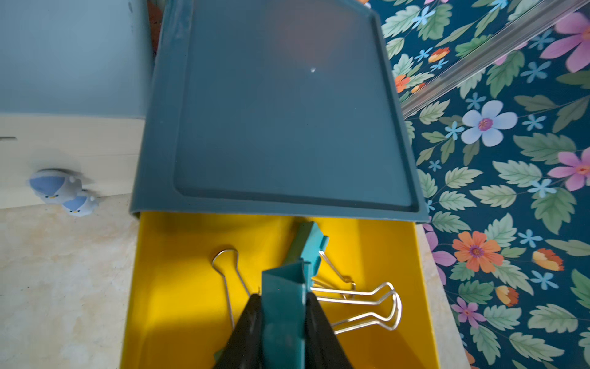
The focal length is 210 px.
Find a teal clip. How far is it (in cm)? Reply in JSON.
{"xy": [285, 339], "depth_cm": 7.6}
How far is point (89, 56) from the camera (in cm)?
13.8
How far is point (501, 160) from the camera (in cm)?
43.5
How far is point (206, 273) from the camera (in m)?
0.141
